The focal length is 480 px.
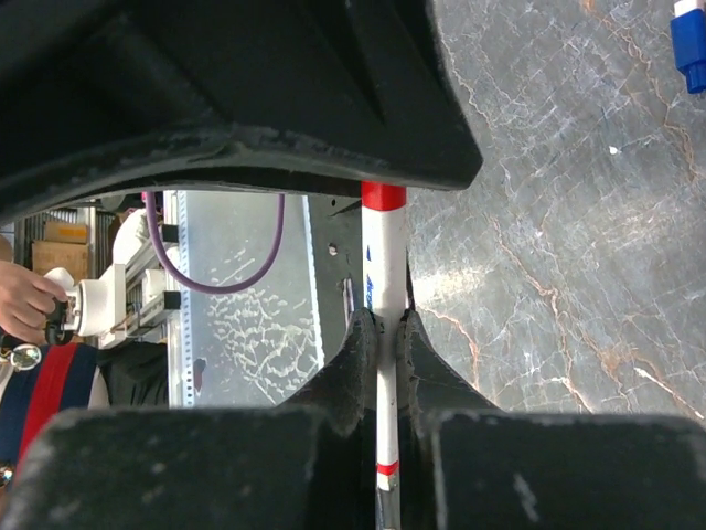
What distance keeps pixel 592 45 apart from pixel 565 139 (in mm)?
50

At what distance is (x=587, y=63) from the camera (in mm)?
243

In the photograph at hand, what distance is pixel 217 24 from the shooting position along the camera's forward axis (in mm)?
75

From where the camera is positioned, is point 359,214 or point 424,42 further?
point 359,214

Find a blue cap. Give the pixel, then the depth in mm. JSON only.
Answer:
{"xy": [692, 44], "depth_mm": 192}

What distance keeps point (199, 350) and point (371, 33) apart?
64.8cm

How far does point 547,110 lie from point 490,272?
0.100m

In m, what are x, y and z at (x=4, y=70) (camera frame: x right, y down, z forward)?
(-0.035, -0.020, 0.052)

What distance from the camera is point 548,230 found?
0.847 ft

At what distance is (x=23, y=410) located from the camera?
3.018ft

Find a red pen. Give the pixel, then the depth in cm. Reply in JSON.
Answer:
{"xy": [384, 254], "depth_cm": 13.4}

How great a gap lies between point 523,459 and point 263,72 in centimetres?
7.2

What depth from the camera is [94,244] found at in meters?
3.465

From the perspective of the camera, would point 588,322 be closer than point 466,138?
No

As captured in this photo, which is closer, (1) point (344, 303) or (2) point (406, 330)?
(2) point (406, 330)

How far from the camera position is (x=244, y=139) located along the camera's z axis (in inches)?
2.89

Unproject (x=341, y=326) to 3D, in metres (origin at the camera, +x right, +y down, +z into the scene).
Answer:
(-0.009, 0.052, 0.410)

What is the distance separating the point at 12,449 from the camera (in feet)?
2.874

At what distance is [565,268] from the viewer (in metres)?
0.249
